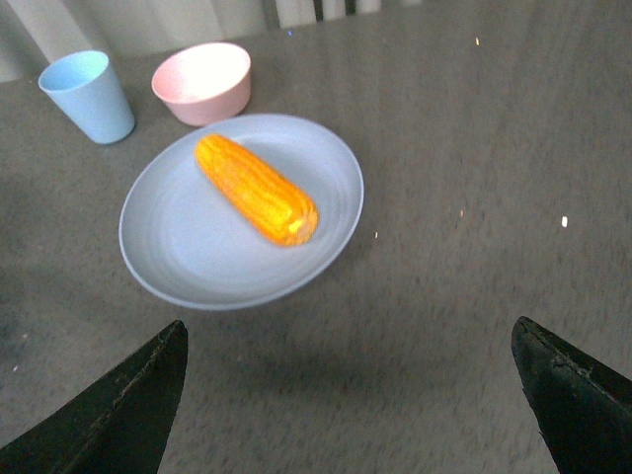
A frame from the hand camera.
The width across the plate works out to 8.6 inches.
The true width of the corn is 1.9 inches.
